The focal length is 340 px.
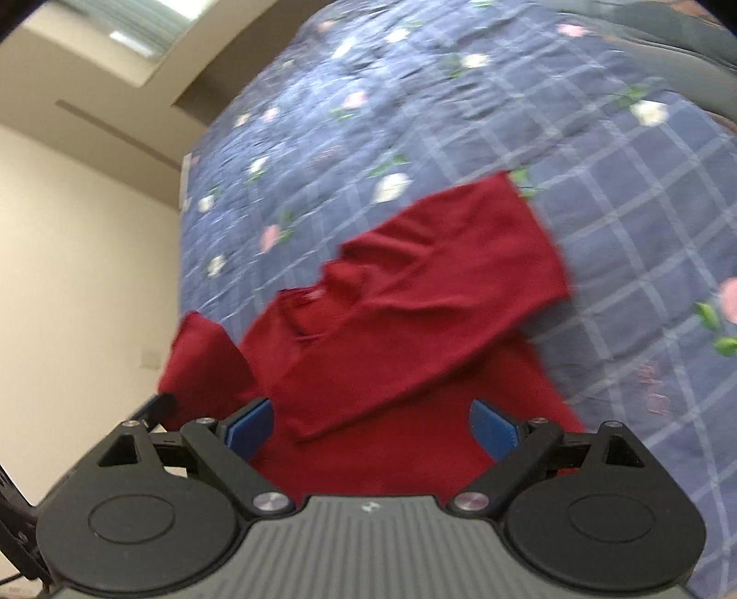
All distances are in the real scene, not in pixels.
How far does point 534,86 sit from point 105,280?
162.9 cm

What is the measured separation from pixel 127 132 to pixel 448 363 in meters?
1.809

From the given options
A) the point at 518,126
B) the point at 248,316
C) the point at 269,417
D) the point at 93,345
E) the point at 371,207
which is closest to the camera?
the point at 269,417

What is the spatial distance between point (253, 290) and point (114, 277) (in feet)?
3.972

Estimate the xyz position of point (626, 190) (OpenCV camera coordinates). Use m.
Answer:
(0.243, -0.127, 0.246)

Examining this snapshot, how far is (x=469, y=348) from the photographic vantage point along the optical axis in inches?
11.32

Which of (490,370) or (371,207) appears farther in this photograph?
(371,207)

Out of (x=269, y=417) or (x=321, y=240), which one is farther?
(x=321, y=240)

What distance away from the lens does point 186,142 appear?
1.362 m

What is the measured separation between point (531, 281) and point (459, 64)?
382mm

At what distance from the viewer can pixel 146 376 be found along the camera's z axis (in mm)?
1182

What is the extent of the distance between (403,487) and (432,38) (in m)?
0.679

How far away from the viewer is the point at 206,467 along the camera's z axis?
6.7 centimetres

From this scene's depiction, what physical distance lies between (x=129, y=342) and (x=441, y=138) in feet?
4.617

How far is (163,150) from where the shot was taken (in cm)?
134.1

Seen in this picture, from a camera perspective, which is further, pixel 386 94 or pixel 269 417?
pixel 386 94

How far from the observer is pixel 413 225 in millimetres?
364

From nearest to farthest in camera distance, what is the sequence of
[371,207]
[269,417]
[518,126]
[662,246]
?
[269,417]
[662,246]
[518,126]
[371,207]

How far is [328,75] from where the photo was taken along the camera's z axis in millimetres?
611

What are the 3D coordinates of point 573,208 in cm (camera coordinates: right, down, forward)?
(18.9, -10.7, 27.3)

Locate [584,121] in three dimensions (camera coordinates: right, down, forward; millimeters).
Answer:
(235, -223, 280)

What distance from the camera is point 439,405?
0.985 feet

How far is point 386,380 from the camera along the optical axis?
329 millimetres
